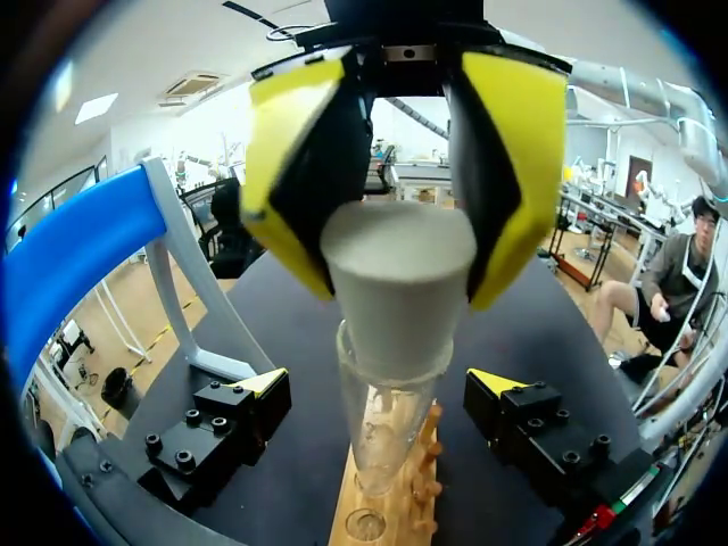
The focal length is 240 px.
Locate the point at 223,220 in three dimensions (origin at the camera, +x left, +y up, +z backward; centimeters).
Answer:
(75.3, 32.0, -99.9)

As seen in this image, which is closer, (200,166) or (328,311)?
(328,311)

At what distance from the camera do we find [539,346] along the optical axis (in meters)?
0.285

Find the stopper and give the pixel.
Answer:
(397, 313)

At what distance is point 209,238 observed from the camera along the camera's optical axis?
1.123 m

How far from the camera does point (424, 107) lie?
153.05 inches

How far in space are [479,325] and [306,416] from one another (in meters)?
0.265

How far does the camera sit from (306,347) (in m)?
0.315

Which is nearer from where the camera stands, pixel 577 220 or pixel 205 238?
pixel 205 238

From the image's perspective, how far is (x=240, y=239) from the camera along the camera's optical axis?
1.056 m

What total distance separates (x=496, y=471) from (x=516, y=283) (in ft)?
1.155

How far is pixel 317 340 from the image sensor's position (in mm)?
326

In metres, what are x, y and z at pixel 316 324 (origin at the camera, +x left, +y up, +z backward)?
(0.087, -0.060, -0.351)

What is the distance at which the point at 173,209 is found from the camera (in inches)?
5.56

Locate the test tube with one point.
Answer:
(386, 438)

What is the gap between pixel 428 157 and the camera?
10.629ft

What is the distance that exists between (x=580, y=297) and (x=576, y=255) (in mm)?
1145

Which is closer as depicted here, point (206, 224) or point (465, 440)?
point (465, 440)

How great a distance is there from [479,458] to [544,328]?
0.785 ft
